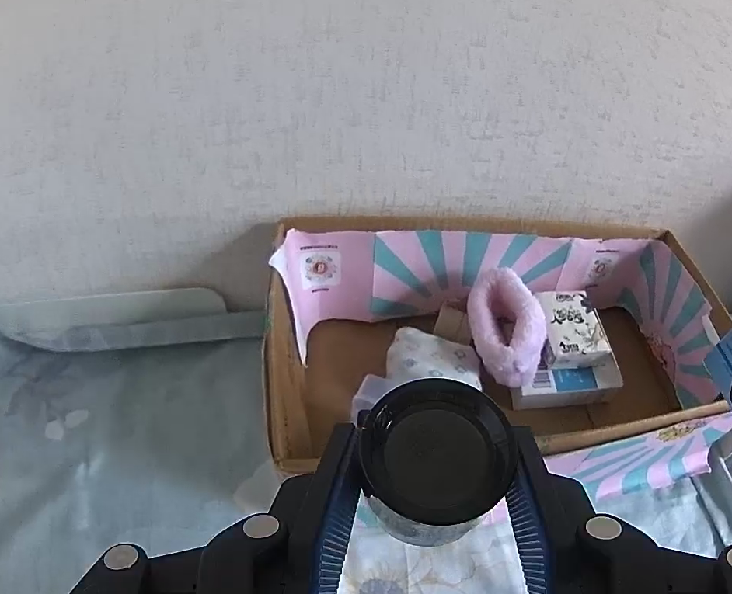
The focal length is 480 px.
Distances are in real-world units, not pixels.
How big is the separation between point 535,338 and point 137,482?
0.320 m

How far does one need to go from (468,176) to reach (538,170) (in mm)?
51

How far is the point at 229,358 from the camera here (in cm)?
40.5

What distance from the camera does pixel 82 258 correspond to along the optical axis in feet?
1.140

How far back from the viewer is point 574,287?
1.252ft

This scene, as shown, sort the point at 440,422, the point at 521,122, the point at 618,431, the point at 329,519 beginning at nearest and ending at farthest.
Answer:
the point at 329,519
the point at 440,422
the point at 618,431
the point at 521,122

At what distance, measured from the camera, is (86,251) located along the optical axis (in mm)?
344

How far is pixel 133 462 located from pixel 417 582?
0.235 metres

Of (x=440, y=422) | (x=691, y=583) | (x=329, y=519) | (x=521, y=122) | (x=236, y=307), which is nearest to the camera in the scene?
(x=691, y=583)

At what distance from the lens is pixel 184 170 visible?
31.2 centimetres

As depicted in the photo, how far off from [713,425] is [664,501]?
0.289 feet

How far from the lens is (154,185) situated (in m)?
0.315

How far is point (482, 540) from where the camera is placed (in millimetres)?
295

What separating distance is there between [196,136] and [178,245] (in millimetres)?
96

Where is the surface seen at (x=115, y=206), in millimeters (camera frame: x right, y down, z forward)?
(-189, -70, 320)

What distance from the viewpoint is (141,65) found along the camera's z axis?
0.820 feet

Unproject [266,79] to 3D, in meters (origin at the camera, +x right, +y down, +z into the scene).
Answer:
(-0.063, -0.131, 0.265)

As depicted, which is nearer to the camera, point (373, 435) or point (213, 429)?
point (373, 435)

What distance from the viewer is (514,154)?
1.009 ft

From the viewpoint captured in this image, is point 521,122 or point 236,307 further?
point 236,307

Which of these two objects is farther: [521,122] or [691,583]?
[521,122]

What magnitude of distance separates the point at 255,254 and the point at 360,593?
0.842 feet

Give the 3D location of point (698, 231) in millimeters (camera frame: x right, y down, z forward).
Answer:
(301, -68, 360)
